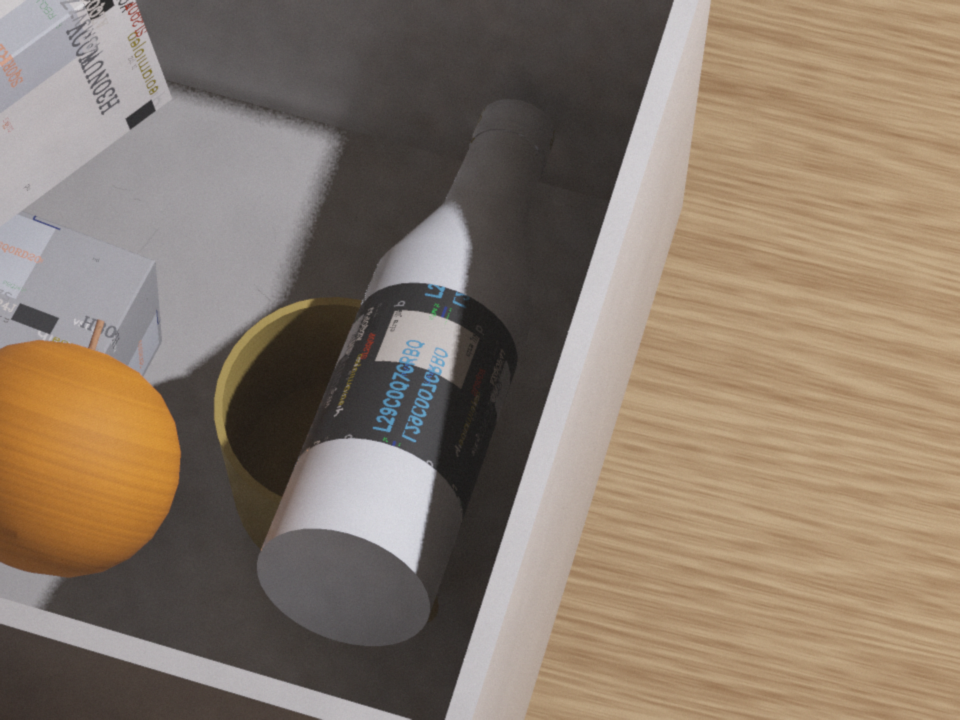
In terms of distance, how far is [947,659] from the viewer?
1.12 meters

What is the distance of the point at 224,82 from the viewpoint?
119.6 cm

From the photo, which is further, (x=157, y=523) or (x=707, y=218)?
(x=707, y=218)

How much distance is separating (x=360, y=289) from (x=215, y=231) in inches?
2.55

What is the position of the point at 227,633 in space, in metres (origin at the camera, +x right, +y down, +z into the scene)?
(-0.097, 0.105, 1.122)

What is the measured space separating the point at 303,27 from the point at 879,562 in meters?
0.30

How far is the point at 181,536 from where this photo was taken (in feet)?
3.73

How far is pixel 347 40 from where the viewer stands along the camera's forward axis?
1.13 meters

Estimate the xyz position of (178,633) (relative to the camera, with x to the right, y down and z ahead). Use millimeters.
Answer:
(-116, 105, 1122)

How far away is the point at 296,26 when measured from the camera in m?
1.13

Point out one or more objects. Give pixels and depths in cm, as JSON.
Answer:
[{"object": "bottle", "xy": [413, 402], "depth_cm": 98.3}]

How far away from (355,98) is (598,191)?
0.11m

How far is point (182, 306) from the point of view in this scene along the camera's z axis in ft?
3.85

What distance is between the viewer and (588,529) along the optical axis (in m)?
1.14

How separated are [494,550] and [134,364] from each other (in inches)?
6.54

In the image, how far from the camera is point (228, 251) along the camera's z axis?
118.2 centimetres

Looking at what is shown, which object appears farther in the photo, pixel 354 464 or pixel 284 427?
pixel 284 427
